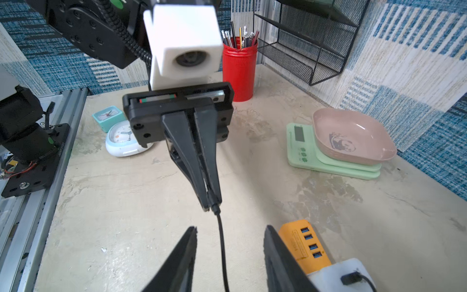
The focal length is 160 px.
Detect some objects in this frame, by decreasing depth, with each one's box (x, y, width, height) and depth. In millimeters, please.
teal square clock: [92, 106, 34, 27], 433 mm
pink plate: [313, 108, 84, 57], 379 mm
green kitchen scale: [287, 123, 94, 57], 370 mm
white round clock: [106, 120, 47, 37], 367 mm
orange USB hub: [278, 220, 54, 54], 243 mm
white power adapter: [307, 258, 66, 34], 169 mm

